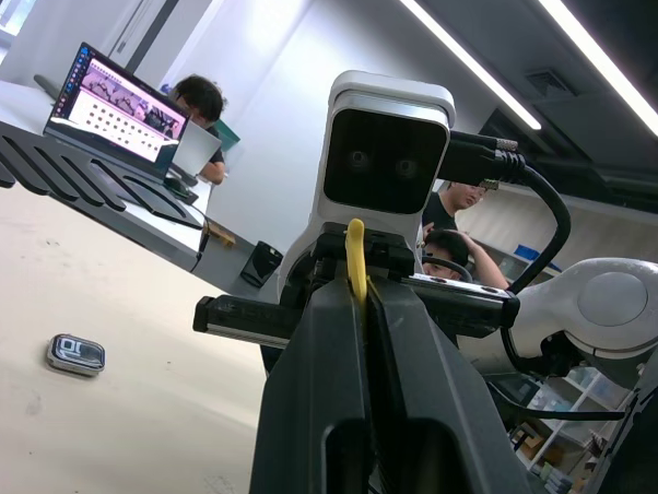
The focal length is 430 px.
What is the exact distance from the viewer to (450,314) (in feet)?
0.545

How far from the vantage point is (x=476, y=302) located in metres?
0.167

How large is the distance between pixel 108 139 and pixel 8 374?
2.750 ft

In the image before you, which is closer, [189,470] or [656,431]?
[656,431]

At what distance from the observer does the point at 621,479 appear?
0.673 feet

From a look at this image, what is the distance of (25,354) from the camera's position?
31.2cm

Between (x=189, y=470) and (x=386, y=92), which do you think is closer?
(x=386, y=92)

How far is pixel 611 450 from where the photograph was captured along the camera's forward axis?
221 millimetres

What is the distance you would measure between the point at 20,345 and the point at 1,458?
108 millimetres

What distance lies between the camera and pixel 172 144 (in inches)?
44.15

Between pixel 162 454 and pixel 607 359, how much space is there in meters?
0.304

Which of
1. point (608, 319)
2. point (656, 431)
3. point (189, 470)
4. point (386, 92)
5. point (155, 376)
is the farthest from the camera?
point (155, 376)

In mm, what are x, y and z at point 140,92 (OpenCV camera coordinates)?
(-455, -372, 1022)

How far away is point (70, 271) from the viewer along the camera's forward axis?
460 mm

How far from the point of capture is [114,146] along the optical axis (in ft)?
3.300

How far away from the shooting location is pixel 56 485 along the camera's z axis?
236 millimetres

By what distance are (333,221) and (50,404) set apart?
246 millimetres

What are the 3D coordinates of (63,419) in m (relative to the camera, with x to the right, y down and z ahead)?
(-0.177, 0.115, 0.281)

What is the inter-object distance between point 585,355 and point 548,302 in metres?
0.039

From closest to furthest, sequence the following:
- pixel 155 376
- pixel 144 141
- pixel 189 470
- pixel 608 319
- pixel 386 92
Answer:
pixel 386 92 < pixel 608 319 < pixel 189 470 < pixel 155 376 < pixel 144 141

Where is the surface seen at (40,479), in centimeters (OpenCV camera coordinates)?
(-16.1, 13.0, 23.5)

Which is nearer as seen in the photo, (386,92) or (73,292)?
(386,92)
